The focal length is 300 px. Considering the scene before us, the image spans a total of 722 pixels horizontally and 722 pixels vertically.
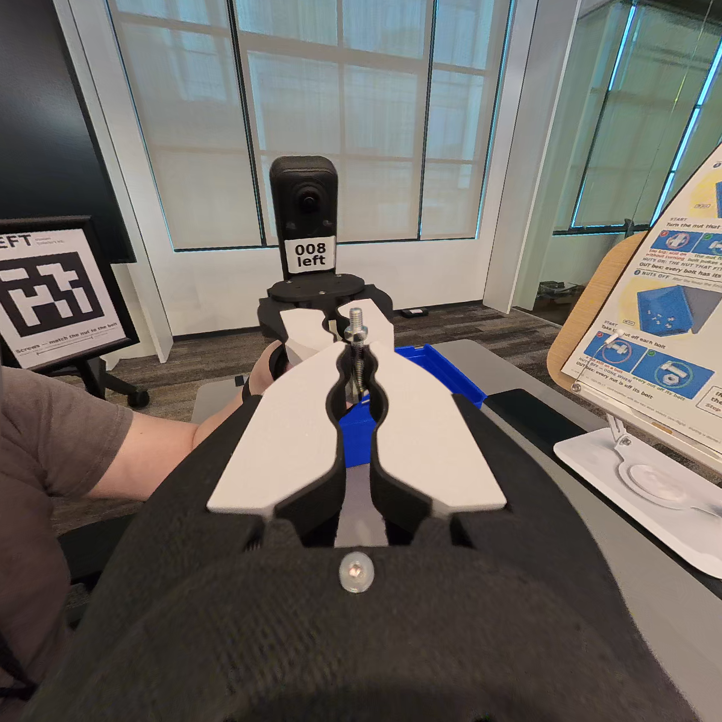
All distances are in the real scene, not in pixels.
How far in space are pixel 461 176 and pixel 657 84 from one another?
8.228 ft

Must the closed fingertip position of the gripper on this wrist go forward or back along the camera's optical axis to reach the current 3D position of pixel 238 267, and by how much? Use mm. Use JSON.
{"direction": "forward", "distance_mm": 2489}

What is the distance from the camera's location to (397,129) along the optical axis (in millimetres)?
2655

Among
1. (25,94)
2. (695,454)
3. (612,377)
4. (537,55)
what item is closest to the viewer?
(695,454)

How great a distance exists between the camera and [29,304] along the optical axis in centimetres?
62.8

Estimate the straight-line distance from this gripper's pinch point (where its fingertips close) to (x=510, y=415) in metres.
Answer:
0.553

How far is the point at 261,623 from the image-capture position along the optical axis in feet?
0.146

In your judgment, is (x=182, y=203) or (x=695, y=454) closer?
(x=695, y=454)

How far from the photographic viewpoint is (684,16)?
300.0 centimetres

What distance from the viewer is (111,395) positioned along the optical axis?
1929mm

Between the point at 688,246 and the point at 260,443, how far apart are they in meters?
0.535

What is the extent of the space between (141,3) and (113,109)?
2.090ft

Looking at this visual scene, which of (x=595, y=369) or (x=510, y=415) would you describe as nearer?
(x=595, y=369)

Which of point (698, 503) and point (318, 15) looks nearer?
point (698, 503)

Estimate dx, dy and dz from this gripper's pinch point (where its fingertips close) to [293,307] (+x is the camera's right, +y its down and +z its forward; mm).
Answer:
(-45, -30, 62)

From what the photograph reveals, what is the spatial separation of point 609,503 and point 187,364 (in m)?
2.550

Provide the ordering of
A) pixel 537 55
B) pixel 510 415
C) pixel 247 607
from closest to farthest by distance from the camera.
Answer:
1. pixel 247 607
2. pixel 510 415
3. pixel 537 55

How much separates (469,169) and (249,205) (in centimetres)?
215.7

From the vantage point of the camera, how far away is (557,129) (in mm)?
2798

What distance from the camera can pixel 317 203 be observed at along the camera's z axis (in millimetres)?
211

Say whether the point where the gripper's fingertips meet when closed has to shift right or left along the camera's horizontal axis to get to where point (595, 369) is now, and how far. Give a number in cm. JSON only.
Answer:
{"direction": "right", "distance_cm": 33.2}

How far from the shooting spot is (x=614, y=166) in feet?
11.691

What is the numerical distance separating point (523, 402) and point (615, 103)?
449.6 cm

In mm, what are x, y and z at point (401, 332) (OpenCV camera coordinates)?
(383, -266, 2873)

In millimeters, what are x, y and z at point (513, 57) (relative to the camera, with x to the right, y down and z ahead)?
(1335, -2648, 2645)

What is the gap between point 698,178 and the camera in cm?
37.8

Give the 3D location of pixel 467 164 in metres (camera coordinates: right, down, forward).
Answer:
(1.045, -1.936, 2.979)
